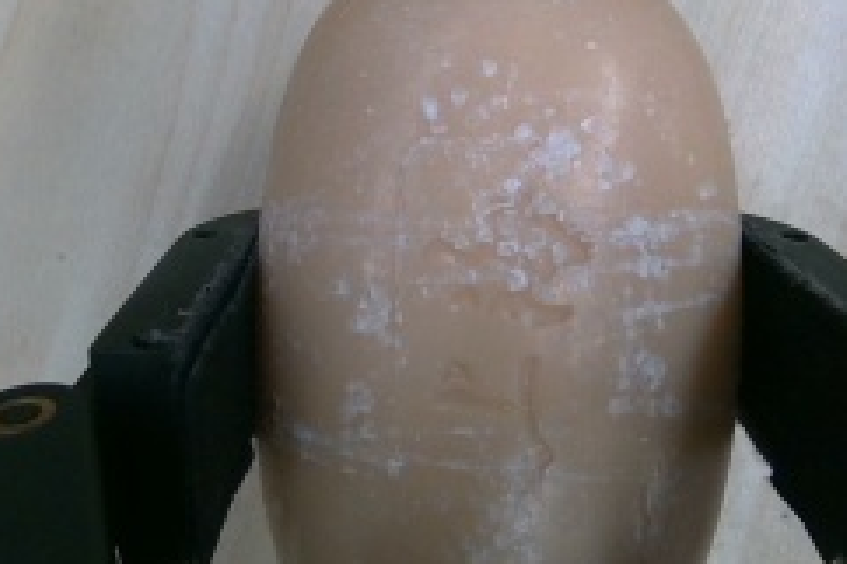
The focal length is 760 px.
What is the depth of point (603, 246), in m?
0.07
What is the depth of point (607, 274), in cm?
7.4
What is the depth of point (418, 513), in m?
0.07
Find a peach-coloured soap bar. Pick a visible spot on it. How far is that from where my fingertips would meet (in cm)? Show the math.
Where the fingertips would meet: at (492, 261), depth ~ 11.2 cm
Peach-coloured soap bar: at (498, 253), depth ~ 7.3 cm
Forward = object depth - fingertip depth = 7.3 - 11.2 = -3.9 cm
Right of the fingertips ~ -0.3 cm
Down from the fingertips ~ -0.3 cm
Straight-line distance = sqrt(forward**2 + right**2 + down**2) = sqrt((-3.9)**2 + (-0.3)**2 + (-0.3)**2) = 3.9 cm
